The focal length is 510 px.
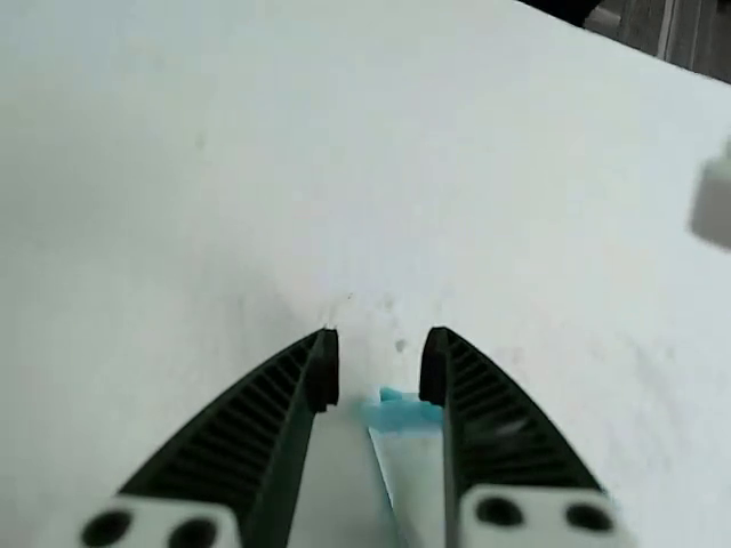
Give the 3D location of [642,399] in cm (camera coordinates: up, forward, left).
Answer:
(-8.9, 36.3, -19.4)

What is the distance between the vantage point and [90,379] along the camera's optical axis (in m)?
0.322

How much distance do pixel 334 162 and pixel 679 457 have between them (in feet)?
1.046

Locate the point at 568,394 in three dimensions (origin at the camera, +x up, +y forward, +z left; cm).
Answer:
(-8.4, 35.7, -14.0)

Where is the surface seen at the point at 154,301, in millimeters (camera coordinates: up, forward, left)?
(-20, 340, 139)

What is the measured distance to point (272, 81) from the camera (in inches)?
15.78

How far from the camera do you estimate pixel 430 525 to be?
31.9 centimetres

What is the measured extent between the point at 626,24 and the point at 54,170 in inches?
64.51

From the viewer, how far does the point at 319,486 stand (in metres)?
0.319

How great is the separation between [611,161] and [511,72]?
11.1 cm

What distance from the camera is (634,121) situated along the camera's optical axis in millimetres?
436

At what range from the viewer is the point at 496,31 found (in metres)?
0.444

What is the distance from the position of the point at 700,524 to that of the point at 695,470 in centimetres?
3.4

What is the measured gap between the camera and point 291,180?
1.243 feet

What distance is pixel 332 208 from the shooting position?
37.7cm

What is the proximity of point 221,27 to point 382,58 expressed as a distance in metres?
0.129

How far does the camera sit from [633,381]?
366 mm

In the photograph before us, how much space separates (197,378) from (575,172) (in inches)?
12.69
